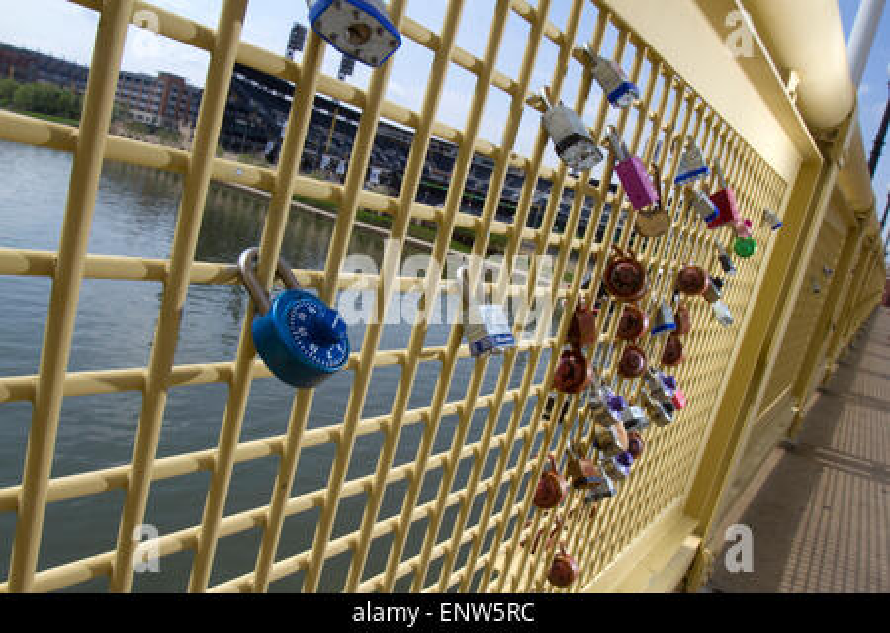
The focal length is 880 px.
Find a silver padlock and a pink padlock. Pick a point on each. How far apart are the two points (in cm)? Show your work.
Silver padlock: pixel (483, 323), depth ≈ 62.3 cm
Pink padlock: pixel (631, 173), depth ≈ 76.0 cm
Difference in the image plane ≈ 18.7 cm
Depth difference = 76.0 - 62.3 = 13.7 cm
Total distance = √(difference in the image plane² + depth difference²) = √(18.7² + 13.7²) = 23.2 cm
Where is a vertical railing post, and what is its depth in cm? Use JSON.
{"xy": [760, 343], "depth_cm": 173.6}
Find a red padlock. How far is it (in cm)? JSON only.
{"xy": [625, 275], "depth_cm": 85.4}
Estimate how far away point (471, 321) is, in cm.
62.5
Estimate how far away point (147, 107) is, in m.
0.501
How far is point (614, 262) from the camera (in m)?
0.858
